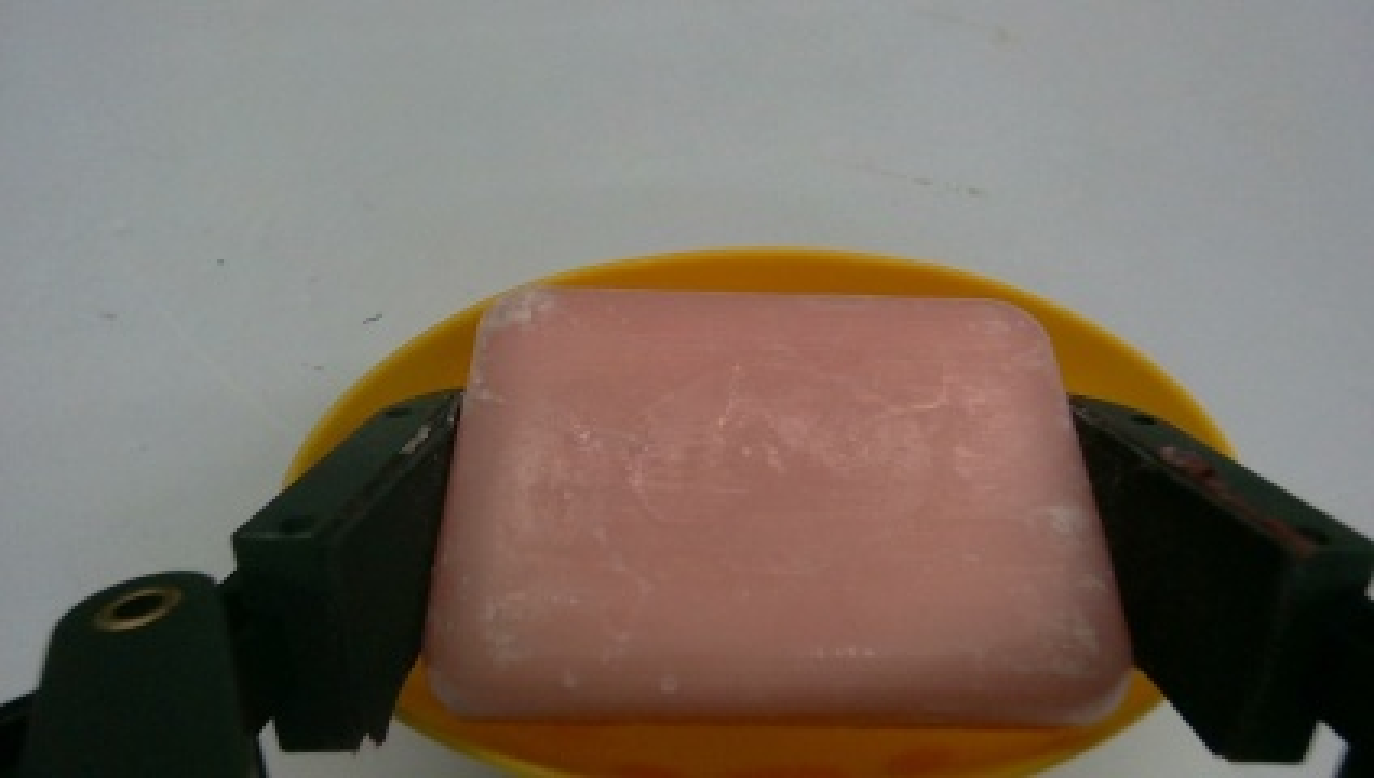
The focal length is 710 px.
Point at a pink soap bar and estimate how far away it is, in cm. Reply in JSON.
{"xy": [776, 533], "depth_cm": 7.4}
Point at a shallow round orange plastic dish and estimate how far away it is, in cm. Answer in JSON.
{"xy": [1139, 384], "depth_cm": 9.2}
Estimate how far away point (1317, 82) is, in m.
0.22
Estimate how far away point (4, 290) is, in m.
0.17
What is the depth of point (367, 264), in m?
0.17
